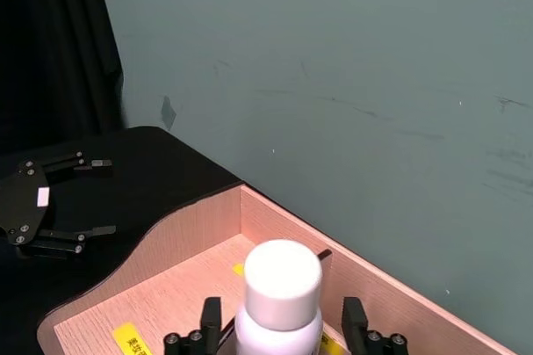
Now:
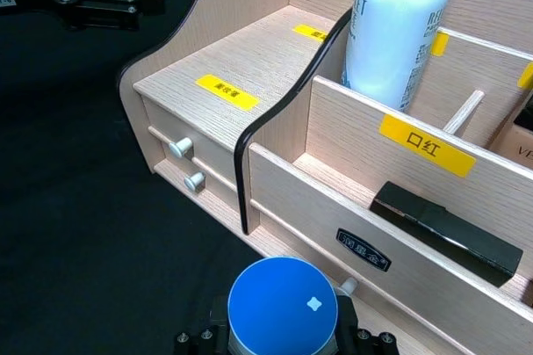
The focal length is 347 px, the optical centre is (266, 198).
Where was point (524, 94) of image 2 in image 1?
out of view
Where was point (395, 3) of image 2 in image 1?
[256, 352]
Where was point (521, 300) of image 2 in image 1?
out of view
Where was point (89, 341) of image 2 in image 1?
out of view
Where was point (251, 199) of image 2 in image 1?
out of view
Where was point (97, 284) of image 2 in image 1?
out of view
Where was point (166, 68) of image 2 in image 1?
[94, 307]
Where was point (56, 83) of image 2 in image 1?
[31, 263]
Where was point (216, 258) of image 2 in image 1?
out of view
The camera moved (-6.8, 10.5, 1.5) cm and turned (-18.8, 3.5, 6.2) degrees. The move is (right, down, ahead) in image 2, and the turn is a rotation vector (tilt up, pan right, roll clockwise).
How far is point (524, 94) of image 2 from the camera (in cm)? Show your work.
Match in image 1: out of view, so can't triangulate
Estimated depth ≈ 18.5 cm
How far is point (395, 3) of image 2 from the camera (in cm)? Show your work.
Match in image 1: (256, 352)
Lens distortion: small
With the camera's turn undone = (256, 352) rotated by (18.8, -3.5, -6.2) degrees = (246, 231)
Shift in y = 231 − 3 = 228 px
Pixels from centre = 231 − 198 = 33 px
Depth = (focal length × move down − pixels from centre × move ahead) ÷ shift = (347 × 10.5 − 33 × 1.5) ÷ 228 = (3643.5 − 49.5) ÷ 228 = 3594 ÷ 228 = 15.8 cm
